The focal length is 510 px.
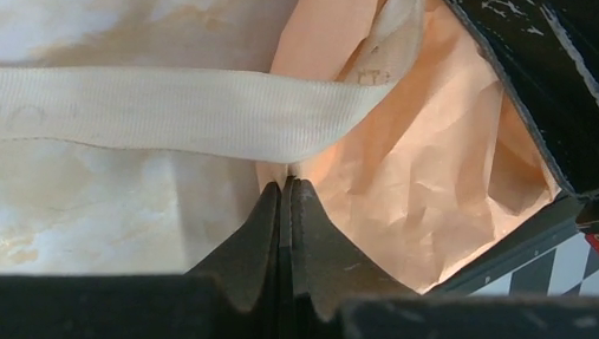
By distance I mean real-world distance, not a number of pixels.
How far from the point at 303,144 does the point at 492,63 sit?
0.203 ft

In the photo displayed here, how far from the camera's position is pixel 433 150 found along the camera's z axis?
6.23 inches

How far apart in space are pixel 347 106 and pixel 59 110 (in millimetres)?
75

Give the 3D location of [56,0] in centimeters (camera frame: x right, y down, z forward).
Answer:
(-6.2, -4.3, 12.5)

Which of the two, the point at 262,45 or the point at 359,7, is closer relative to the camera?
the point at 359,7

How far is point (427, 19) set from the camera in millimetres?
149

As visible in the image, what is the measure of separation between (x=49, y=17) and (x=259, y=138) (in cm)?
6.2

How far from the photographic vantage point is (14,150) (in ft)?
0.437

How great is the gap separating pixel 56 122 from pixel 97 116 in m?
0.011

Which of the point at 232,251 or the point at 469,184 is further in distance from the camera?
the point at 469,184

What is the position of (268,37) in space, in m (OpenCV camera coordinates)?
(-0.010, -0.043, 0.164)

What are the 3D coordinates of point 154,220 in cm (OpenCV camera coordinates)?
(-4.7, 1.6, 16.5)

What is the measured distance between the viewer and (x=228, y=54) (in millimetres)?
158

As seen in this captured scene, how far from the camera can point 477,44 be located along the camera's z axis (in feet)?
0.487

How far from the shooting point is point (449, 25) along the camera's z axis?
149 mm

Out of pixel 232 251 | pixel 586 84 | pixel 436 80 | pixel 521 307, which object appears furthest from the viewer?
pixel 436 80

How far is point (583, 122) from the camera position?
0.140m

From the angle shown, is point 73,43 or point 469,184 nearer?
point 73,43

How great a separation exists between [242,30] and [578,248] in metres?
0.212

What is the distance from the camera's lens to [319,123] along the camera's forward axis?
131mm

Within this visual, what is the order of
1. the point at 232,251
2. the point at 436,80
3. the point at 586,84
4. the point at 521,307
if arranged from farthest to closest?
the point at 436,80 → the point at 586,84 → the point at 232,251 → the point at 521,307

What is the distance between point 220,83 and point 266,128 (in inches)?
0.65

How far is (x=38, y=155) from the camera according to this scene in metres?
0.137
